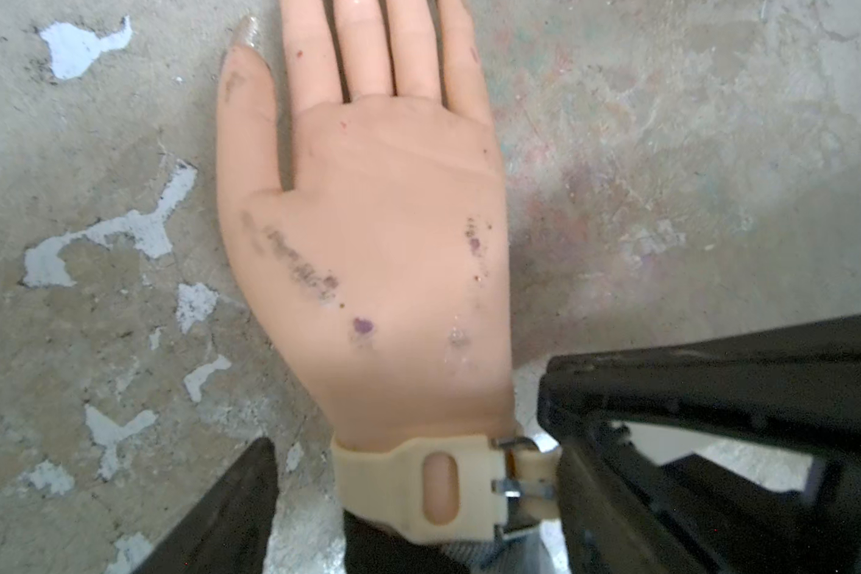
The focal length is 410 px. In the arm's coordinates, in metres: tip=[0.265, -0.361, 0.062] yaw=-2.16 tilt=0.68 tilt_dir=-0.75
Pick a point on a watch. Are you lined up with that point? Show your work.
Watch: at (411, 479)
Spot straight below the gripper: (420, 460)
Gap right in the image: about -0.002 m
Gap up in the image: about -0.004 m
Image right, in the arm's axes = (cos(yaw), sin(yaw)) = (cos(-2.16), sin(-2.16)) = (-0.556, -0.831)
Image up, in the arm's axes = (-sin(yaw), cos(yaw)) = (0.831, -0.556)
Move = gap right * image right + gap up * image up = -0.002 * (-0.556, -0.831) + (-0.004) * (0.831, -0.556) = (-0.002, 0.004) m
Target = tip + move = (0.265, -0.361) + (-0.002, 0.004) = (0.263, -0.357) m
Length of the move = sqrt((-0.002)^2 + 0.004^2) = 0.004 m
Lined up (within 0.02 m)? 0.004 < 0.02, so yes
